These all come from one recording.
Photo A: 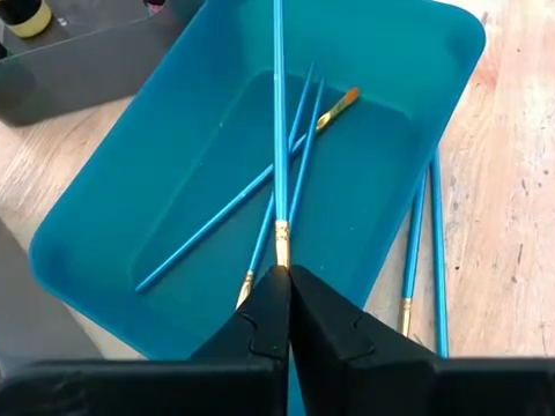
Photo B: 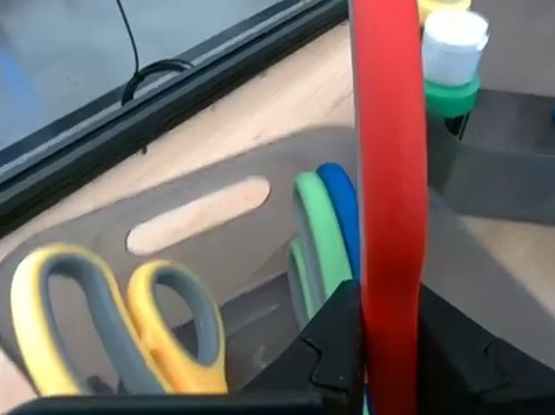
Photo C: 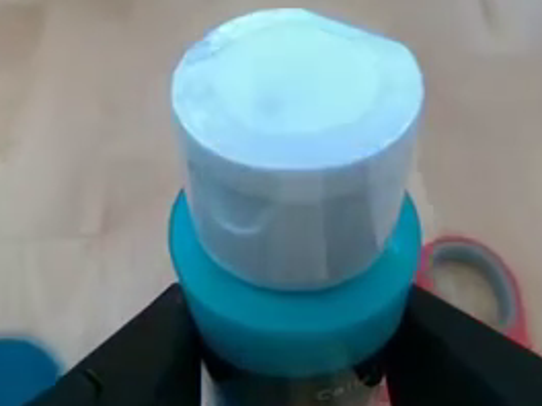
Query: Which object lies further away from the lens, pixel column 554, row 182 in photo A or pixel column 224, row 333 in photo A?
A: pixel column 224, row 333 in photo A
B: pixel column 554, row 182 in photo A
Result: B
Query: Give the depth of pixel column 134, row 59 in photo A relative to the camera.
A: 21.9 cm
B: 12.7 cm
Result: A
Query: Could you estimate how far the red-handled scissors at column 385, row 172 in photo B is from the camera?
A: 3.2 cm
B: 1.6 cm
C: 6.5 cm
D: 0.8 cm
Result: C
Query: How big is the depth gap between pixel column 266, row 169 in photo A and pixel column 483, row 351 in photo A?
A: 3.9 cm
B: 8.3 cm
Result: A
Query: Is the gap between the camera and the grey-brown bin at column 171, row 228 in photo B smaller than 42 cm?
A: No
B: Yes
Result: B
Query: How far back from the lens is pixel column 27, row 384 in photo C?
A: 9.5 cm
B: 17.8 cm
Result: B
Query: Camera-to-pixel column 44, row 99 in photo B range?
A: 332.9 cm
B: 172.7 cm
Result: B
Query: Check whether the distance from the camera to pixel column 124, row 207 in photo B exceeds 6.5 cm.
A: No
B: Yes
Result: B
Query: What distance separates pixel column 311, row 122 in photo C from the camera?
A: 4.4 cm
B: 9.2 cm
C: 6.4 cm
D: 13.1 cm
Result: C
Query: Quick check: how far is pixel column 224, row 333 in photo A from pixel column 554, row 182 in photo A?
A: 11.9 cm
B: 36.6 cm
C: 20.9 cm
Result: C
